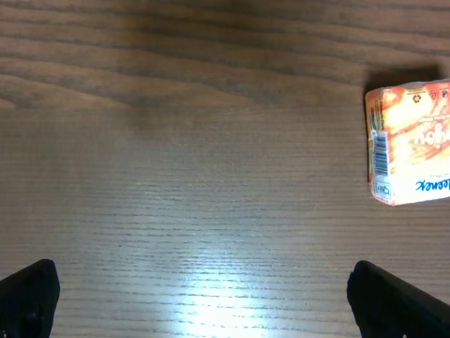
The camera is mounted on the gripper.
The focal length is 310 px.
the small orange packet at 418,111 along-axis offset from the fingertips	11cm
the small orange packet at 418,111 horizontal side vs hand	right
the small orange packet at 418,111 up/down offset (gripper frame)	up by 2cm
